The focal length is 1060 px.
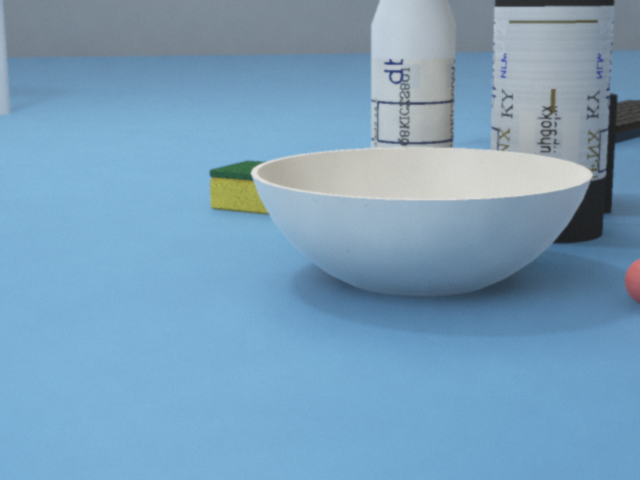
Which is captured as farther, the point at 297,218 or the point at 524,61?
the point at 524,61

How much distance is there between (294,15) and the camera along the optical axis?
3290mm

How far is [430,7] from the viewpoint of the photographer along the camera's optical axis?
2.405 ft

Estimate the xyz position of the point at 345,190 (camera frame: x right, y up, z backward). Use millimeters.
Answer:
(16, 31, -667)

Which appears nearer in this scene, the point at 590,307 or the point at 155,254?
the point at 590,307

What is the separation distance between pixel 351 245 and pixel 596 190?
9.16 inches

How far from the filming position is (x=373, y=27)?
2.468 ft

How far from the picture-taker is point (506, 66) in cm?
68.1

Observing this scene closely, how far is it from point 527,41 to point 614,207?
19.6cm

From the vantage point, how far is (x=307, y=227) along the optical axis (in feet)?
1.771

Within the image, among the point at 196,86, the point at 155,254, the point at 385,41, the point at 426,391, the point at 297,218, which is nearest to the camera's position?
the point at 426,391

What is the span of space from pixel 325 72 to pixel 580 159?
5.847ft

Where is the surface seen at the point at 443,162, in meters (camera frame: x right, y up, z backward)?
(0.079, 0.050, -0.678)

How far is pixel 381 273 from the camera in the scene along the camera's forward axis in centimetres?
54.1

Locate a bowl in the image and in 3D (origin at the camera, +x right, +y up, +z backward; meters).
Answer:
(421,229), at (0.049, 0.005, -0.511)

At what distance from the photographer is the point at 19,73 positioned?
2476mm

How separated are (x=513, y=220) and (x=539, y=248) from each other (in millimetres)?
43

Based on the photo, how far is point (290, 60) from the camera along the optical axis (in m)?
2.950
